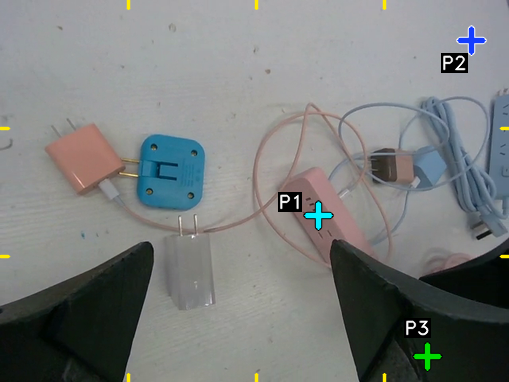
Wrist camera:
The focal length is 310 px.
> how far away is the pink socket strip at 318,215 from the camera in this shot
0.309 m
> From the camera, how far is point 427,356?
0.066 m
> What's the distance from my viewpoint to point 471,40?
0.509 m
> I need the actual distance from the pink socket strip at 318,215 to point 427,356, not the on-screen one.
0.244 m
